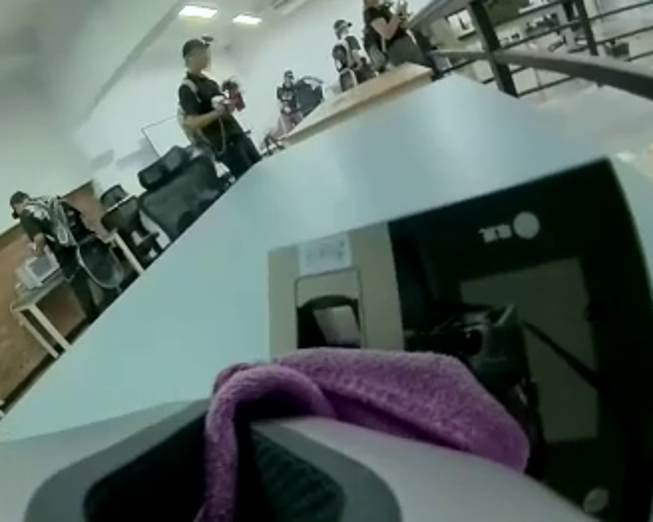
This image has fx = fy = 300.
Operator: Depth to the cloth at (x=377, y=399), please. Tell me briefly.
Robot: The cloth at (x=377, y=399) has a depth from the camera of 4 inches.
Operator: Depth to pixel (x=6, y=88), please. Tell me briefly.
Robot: Pixel (x=6, y=88) has a depth from the camera of 74 inches.
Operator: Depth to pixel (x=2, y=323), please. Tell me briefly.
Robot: Pixel (x=2, y=323) has a depth from the camera of 70 inches.
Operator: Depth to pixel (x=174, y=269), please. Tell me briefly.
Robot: Pixel (x=174, y=269) has a depth from the camera of 21 inches.
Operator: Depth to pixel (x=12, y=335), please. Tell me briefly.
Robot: Pixel (x=12, y=335) has a depth from the camera of 74 inches.
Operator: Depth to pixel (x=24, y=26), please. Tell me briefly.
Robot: Pixel (x=24, y=26) has a depth from the camera of 65 inches.
